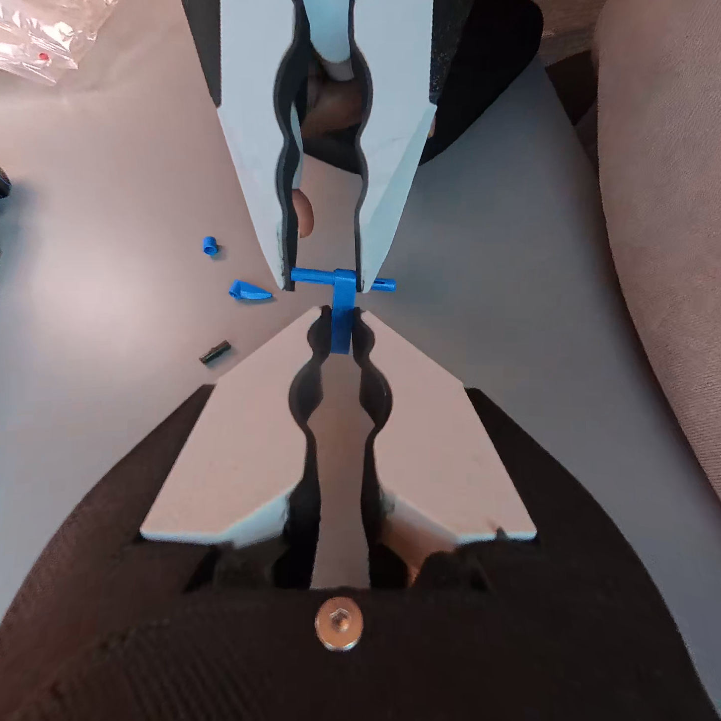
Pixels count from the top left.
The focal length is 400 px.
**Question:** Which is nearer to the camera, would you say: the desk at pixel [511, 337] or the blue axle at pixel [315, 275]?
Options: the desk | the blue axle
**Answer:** the blue axle

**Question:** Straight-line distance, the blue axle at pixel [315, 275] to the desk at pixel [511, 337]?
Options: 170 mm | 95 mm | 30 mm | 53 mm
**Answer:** 95 mm

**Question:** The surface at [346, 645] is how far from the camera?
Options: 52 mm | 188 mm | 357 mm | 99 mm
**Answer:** 52 mm

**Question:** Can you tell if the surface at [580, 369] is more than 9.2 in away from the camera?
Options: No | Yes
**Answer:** No

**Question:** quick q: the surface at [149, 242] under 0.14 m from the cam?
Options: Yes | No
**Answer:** No

